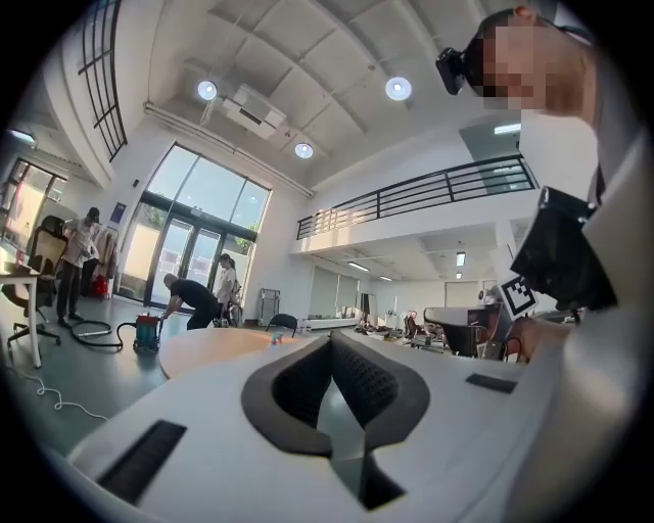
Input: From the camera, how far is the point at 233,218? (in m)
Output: 3.664m or so.
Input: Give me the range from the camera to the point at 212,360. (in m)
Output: Close to 0.508m.
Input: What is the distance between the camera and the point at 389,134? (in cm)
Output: Close to 295.2cm.
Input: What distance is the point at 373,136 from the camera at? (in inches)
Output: It's roughly 128.9in from the lens.
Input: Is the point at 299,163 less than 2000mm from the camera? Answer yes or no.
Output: no
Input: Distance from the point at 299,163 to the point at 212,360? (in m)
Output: They're about 5.626m apart.
